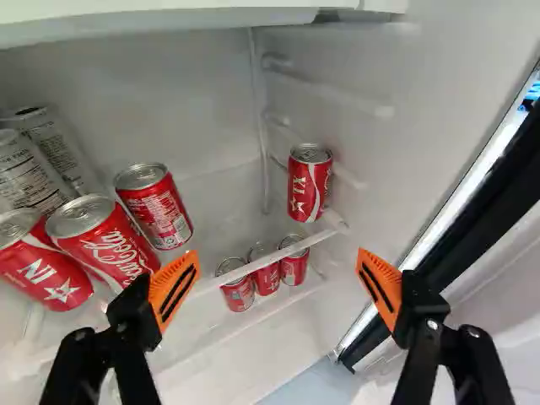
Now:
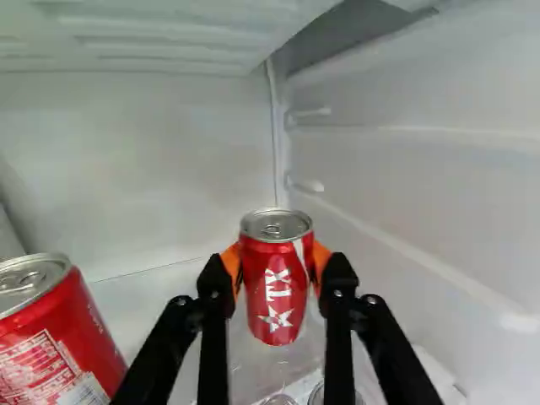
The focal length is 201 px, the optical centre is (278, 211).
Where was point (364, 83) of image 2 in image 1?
[307, 51]
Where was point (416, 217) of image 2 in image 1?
[329, 139]
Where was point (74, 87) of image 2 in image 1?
[103, 51]
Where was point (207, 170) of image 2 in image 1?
[206, 109]
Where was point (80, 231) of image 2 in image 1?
[128, 159]
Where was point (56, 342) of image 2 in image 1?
[171, 197]
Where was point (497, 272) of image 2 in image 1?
[354, 163]
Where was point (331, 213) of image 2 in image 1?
[293, 138]
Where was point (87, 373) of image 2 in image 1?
[181, 213]
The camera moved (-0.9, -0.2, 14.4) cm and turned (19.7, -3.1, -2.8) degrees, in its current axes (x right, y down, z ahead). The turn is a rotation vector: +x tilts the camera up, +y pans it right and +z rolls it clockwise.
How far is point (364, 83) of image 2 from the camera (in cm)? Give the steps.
Match in image 1: (307, 51)
Lens distortion: small
Without the rotation = (307, 51) rotated by (-19.7, 3.1, 2.8) degrees = (317, 143)
Shift in y = 143 − 83 = 60 px
Pixels from centre = 143 − 211 = -68 px
Depth = (focal length × move down − pixels from centre × move ahead) / shift = (201 × (-0.2) − (-68) × 14.4) / 60 = (-40.2 − (-979.2)) / 60 = 939 / 60 = 15.7 cm
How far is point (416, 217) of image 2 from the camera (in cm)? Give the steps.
Match in image 1: (329, 139)
Lens distortion: small
Without the rotation = (329, 139) rotated by (-19.7, 3.1, 2.8) degrees = (339, 213)
Shift in x = 339 − 416 = -77 px
Pixels from centre = 339 − 278 = 61 px
Depth = (focal length × move right − pixels from centre × move ahead) / shift = (201 × (-0.9) − 61 × 14.4) / (-77) = (-180.9 − 878.4) / (-77) = -1059.3 / (-77) = 13.8 cm
